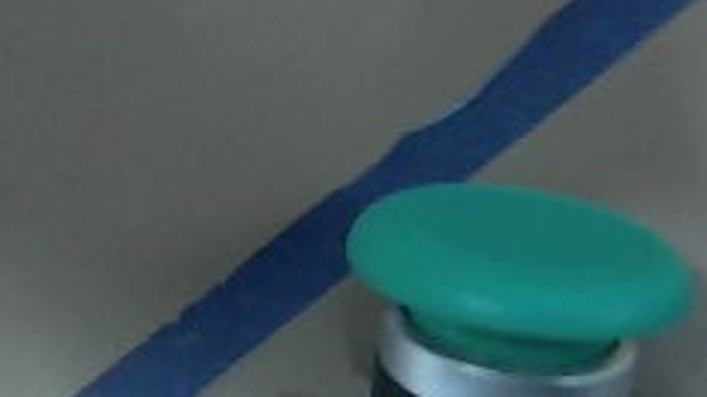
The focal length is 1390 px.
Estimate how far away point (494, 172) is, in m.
0.187
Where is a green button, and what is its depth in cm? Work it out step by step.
Location: (515, 278)
Edge pixels: (349, 255), (688, 304)
Size in the image = √((688 − 349)² + (304 − 255)²) = 343 px
Actual size ≈ 3.8 cm
Distance = focal length × actual size / size in the image = 1390 × 3.8 / 343 = 15.4 cm
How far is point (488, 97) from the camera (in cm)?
18.5
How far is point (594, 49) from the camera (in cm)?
18.4
